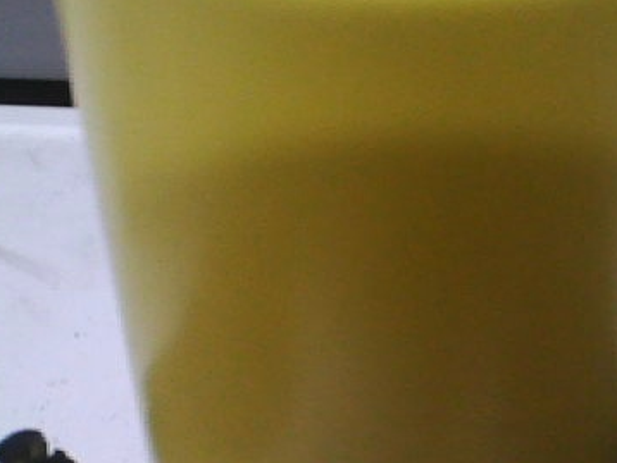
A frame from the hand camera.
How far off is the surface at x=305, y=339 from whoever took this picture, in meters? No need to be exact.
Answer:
0.08 m
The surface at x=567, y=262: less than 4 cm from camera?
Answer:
nope
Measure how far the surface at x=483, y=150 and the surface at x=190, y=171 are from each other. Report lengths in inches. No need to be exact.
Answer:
1 in
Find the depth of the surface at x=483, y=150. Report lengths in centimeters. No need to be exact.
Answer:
7 cm
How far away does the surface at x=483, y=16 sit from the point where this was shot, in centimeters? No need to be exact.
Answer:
7 cm
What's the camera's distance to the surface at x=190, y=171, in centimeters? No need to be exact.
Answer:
7 cm
